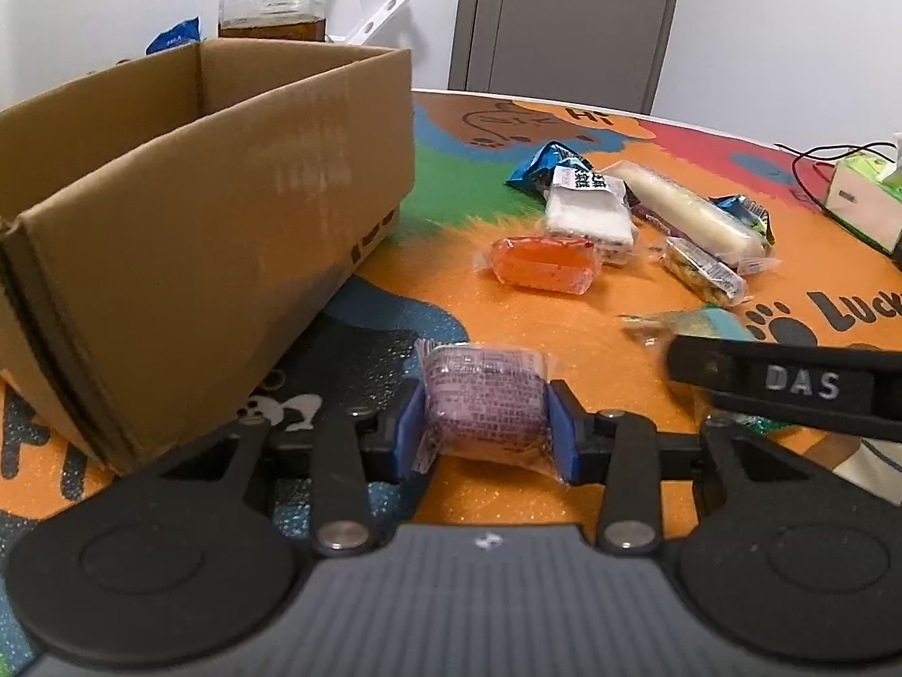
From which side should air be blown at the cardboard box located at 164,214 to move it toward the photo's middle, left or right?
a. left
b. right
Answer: a
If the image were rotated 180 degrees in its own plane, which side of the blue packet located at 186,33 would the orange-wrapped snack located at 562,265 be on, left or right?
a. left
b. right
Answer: a
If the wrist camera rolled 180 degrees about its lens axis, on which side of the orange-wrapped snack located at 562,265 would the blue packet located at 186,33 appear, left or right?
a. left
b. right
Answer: b
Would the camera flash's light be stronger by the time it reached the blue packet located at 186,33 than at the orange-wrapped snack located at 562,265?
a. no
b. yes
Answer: a
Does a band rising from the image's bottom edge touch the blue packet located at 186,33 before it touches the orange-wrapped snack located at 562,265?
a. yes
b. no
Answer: b
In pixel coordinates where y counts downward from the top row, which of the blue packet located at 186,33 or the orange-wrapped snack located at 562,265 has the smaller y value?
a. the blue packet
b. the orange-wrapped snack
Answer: a
